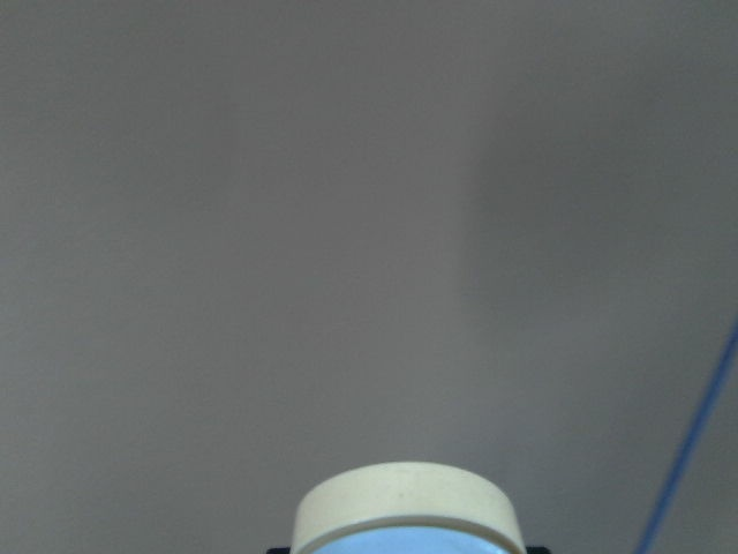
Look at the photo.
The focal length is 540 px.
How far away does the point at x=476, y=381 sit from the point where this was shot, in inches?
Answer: 11.8 inches.
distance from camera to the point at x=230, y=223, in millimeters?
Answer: 240 millimeters.
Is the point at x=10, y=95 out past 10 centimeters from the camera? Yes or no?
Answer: Yes.
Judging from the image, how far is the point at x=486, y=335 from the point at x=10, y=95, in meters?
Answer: 0.241 meters.
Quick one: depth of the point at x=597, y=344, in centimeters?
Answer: 31.0 centimeters.
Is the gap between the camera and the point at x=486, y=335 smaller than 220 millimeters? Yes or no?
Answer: No.
